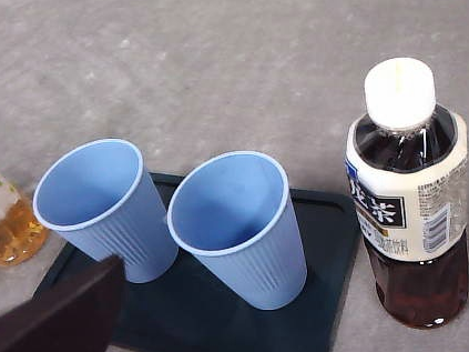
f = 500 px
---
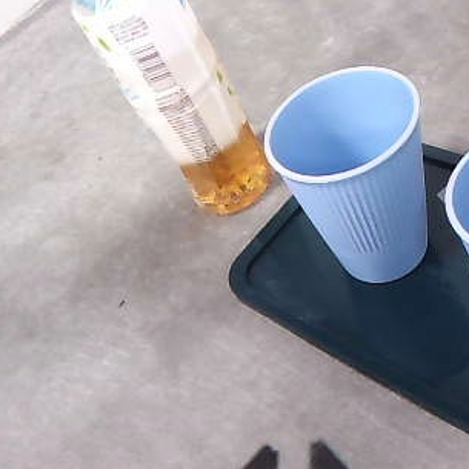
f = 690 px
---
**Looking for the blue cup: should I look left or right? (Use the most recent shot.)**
right

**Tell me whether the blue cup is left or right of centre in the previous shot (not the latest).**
left

